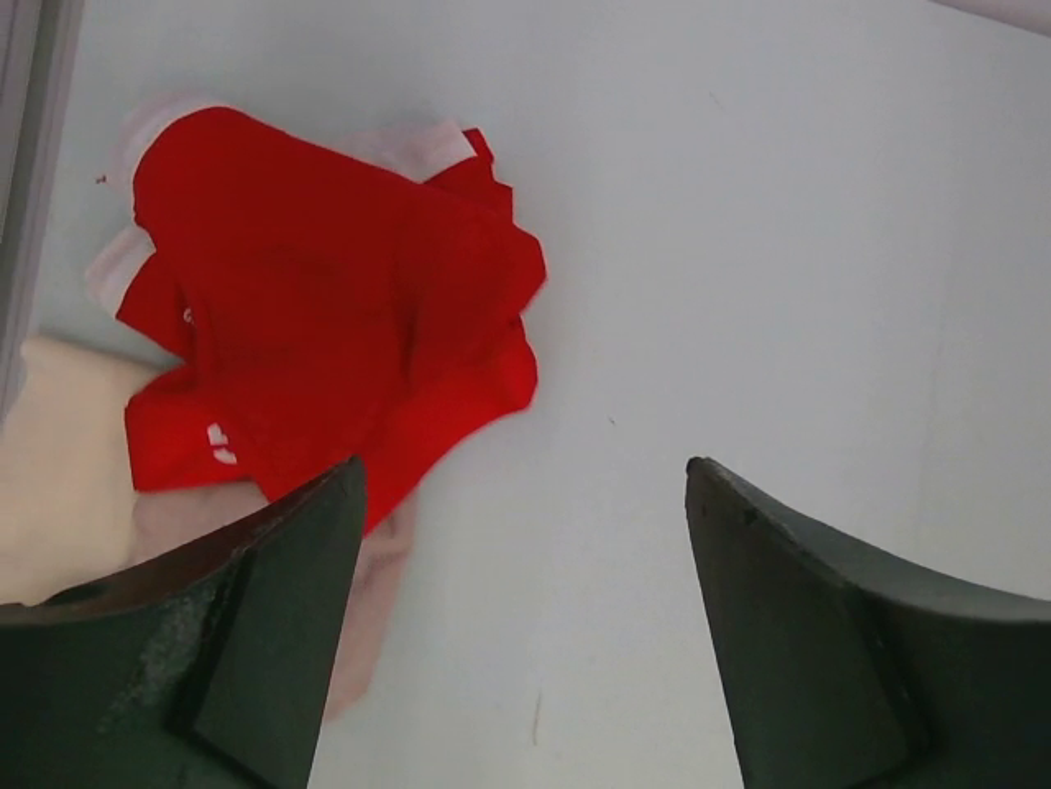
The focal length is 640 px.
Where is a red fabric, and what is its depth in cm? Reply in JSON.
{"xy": [355, 295], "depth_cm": 23.2}
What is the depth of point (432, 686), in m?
0.292
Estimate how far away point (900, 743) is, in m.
0.067
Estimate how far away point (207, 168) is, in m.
0.220
